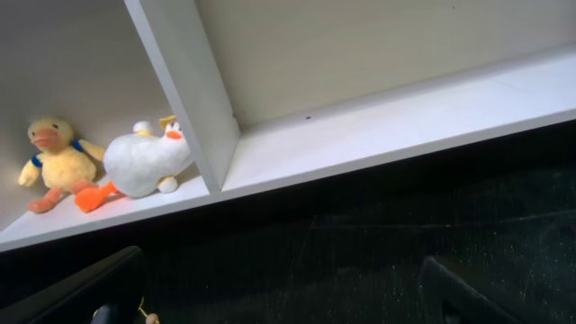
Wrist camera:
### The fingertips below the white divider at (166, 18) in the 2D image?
yes

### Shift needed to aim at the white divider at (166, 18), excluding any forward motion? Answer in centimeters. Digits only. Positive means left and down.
12.4, -6.4

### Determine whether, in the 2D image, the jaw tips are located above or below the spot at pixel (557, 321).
above

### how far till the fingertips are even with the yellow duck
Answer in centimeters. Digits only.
28.5

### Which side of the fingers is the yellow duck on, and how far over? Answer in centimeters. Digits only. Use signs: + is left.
32.0

